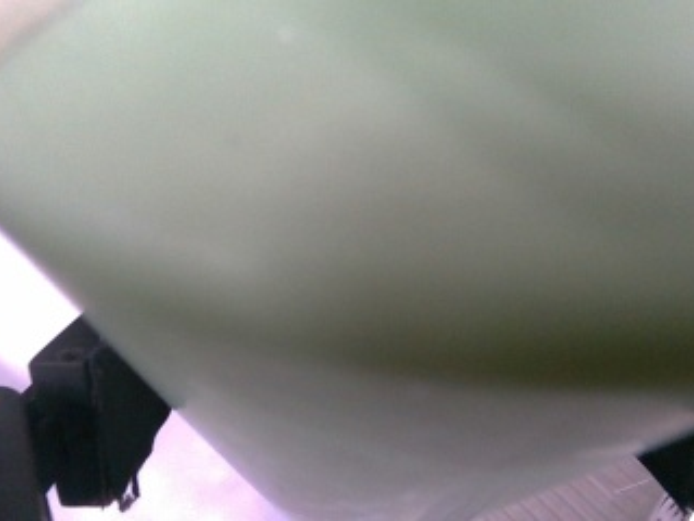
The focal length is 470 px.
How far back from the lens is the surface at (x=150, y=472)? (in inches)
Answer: 10.5 inches
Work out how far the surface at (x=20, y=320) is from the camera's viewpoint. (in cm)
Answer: 31.7 centimeters
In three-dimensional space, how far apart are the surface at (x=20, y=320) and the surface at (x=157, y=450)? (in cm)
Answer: 14.1 centimeters
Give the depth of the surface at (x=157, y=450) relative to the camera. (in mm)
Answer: 274 millimeters
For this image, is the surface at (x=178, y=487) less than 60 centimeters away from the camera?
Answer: yes
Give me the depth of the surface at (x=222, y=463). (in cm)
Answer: 27.3 centimeters
